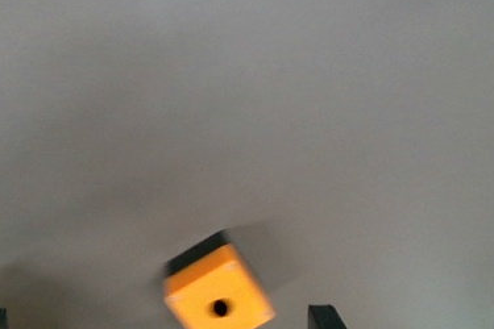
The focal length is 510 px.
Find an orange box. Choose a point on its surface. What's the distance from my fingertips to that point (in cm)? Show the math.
Where the fingertips would meet: at (157, 316), depth ≈ 16.4 cm
Orange box: at (212, 294), depth ≈ 47.8 cm
Forward = object depth - fingertip depth = 47.8 - 16.4 = 31.4 cm
Right of the fingertips ≈ 3.1 cm
Down from the fingertips ≈ 9.3 cm
Straight-line distance = sqrt(forward^2 + right^2 + down^2) = sqrt(31.4^2 + 3.1^2 + 9.3^2) = 32.9 cm
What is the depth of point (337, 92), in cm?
49.6
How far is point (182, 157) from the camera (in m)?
0.502
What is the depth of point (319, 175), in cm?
52.0
